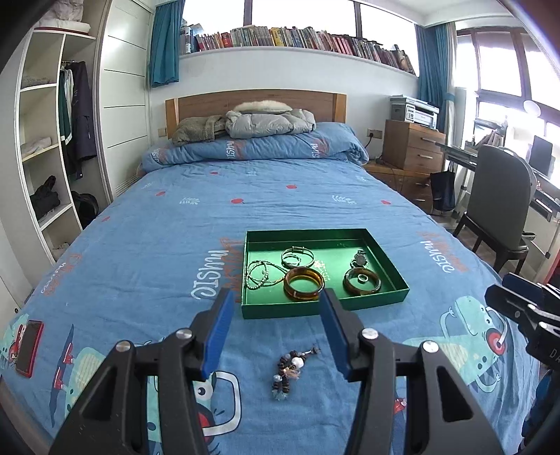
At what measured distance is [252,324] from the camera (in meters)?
0.320

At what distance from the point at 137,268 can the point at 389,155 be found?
2.099m

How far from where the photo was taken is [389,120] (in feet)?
5.388

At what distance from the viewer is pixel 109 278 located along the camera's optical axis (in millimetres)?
387

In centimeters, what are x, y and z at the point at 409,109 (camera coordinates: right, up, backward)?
(115.4, 110.4, -136.4)

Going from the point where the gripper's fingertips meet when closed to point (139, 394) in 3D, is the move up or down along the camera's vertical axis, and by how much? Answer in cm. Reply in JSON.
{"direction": "down", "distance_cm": 2.5}

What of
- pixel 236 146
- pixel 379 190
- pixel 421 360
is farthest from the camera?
pixel 236 146

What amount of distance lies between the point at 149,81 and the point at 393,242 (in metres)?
2.185

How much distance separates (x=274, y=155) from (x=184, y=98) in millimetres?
1046

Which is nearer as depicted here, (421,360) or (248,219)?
(421,360)

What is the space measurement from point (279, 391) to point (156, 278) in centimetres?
33.1

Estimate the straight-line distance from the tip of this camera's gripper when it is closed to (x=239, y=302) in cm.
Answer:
25.0

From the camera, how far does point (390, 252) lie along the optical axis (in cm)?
48.3

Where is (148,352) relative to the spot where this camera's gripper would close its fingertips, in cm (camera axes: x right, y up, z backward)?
(-5.3, -1.3, 6.3)

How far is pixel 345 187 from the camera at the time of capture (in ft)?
2.985

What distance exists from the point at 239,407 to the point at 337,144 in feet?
4.844

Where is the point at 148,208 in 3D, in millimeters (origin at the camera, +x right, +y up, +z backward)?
(-488, 106, -710)

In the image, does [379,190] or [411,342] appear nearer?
[411,342]

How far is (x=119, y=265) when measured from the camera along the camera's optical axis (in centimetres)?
42.5

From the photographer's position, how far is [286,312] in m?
0.325

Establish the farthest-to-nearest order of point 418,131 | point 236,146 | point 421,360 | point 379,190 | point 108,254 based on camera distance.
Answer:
point 418,131 > point 236,146 > point 379,190 > point 108,254 > point 421,360

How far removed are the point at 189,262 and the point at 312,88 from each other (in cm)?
179.9

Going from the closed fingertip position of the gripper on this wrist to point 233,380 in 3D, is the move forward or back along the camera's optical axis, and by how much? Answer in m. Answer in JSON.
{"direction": "forward", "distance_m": 0.113}

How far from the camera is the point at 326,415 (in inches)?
7.74

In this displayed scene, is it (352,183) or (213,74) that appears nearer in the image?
(352,183)

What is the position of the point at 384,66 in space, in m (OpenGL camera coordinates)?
(1.036, 1.632, -1.385)

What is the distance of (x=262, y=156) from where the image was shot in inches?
50.95
